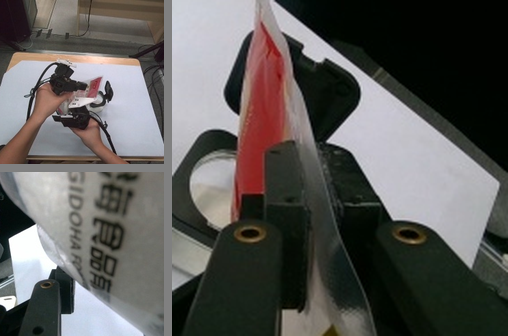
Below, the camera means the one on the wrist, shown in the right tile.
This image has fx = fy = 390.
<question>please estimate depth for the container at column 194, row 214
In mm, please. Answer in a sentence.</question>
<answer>The camera depth at the container at column 194, row 214 is 211 mm.</answer>
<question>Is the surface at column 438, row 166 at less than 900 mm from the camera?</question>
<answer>Yep</answer>
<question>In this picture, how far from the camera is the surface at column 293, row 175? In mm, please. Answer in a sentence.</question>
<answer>The distance from the camera to the surface at column 293, row 175 comes out to 94 mm.</answer>
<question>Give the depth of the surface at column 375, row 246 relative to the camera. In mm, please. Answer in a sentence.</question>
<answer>The distance from the camera to the surface at column 375, row 246 comes out to 78 mm.</answer>
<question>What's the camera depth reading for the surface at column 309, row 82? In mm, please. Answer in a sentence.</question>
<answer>In camera coordinates, the surface at column 309, row 82 has a depth of 213 mm.</answer>
